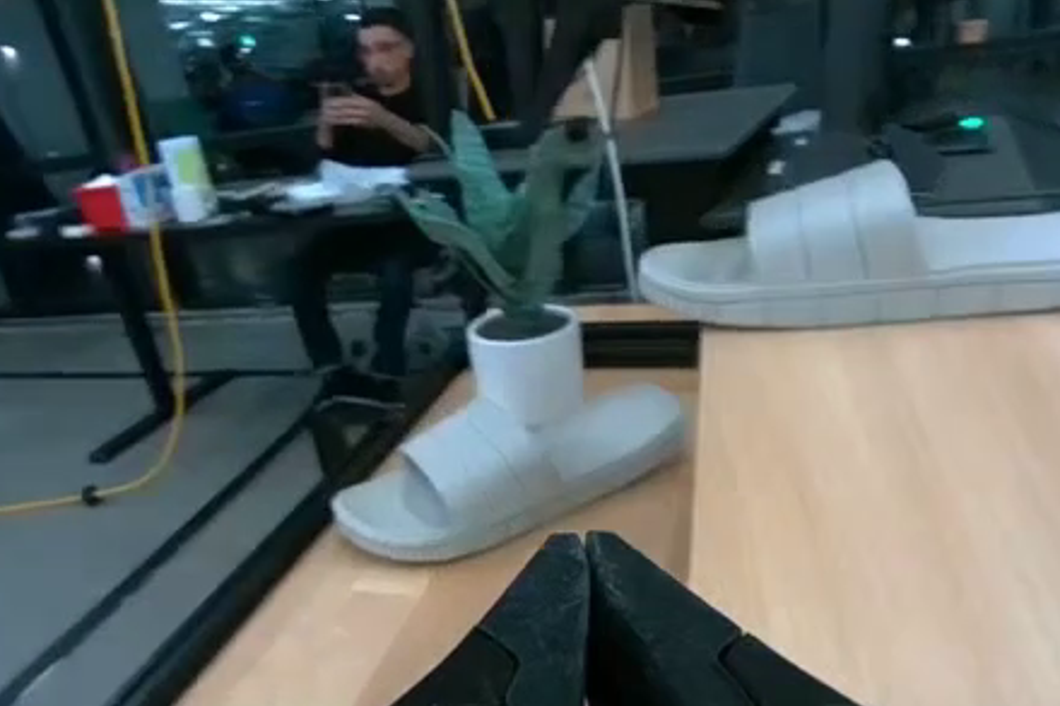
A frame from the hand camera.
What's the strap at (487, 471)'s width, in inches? Roughly 2.9 in
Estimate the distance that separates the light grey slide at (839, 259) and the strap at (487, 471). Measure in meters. Roughly 0.243 m
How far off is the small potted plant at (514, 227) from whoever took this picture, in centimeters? Roughly 59.7 cm
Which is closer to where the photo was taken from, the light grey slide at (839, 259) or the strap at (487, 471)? The light grey slide
